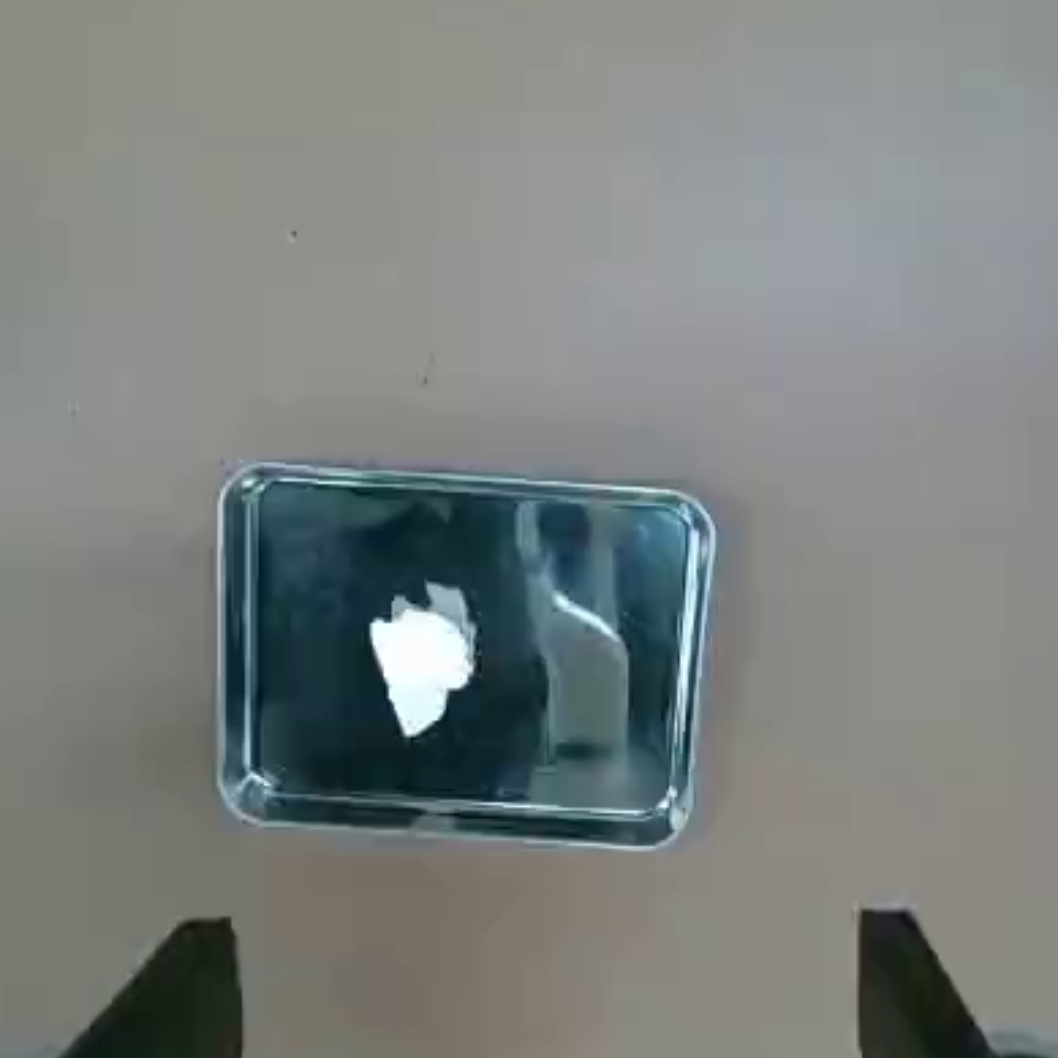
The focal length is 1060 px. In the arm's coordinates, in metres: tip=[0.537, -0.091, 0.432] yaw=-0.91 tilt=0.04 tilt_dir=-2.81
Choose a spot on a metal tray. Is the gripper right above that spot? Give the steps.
Metal tray: at (463, 654)
Going straight down, the gripper lands at: (613, 529)
Error right in the image ≈ -0.084 m
Error up in the image ≈ -0.069 m
Image right, in the arm's axes = (cos(yaw), sin(yaw)) = (cos(-0.91), sin(-0.91)) = (0.614, -0.790)
Image up, in the arm's axes = (-sin(yaw), cos(yaw)) = (0.790, 0.614)
Move = error right × image right + error up × image up = -0.084 × (0.614, -0.790) + (-0.069) × (0.790, 0.614) = (-0.106, 0.024) m
Target = tip + move = (0.537, -0.091) + (-0.106, 0.024) = (0.431, -0.067) m
Distance to move = √((-0.106)² + 0.024²) = 0.109 m
Lined up (within 0.02 m)? 0.109 ≥ 0.02, so no
